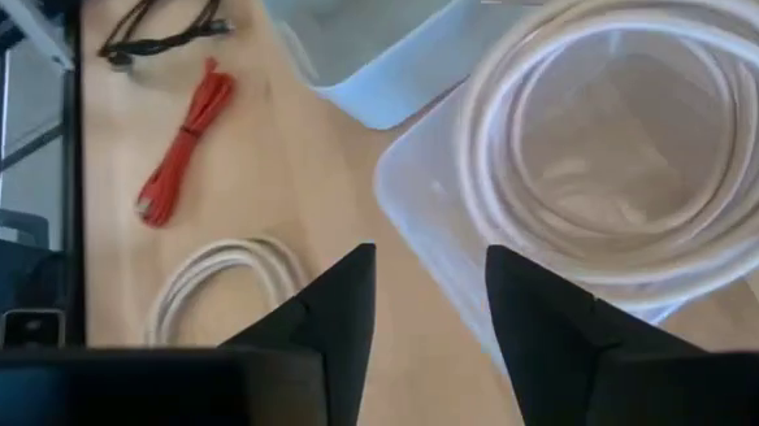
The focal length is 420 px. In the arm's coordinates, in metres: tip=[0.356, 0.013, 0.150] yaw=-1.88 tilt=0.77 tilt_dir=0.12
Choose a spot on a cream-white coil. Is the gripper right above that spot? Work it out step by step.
Cream-white coil: at (633, 140)
Going straight down, the gripper lands at: (515, 301)
Offset right in the image ≈ 0.077 m
Offset up in the image ≈ 0.093 m
Image right, in the arm's axes = (cos(yaw), sin(yaw)) = (cos(-1.88), sin(-1.88)) = (-0.304, -0.953)
Image up, in the arm's axes = (-sin(yaw), cos(yaw)) = (0.953, -0.304)
Move = offset right × image right + offset up × image up = 0.077 × (-0.304, -0.953) + 0.093 × (0.953, -0.304) = (0.065, -0.102) m
New position = tip + move = (0.356, 0.013) + (0.065, -0.102) = (0.421, -0.089) m
Length of the move = √(0.065² + (-0.102)²) = 0.121 m
Lined up (within 0.02 m)? 0.121 ≥ 0.02, so no
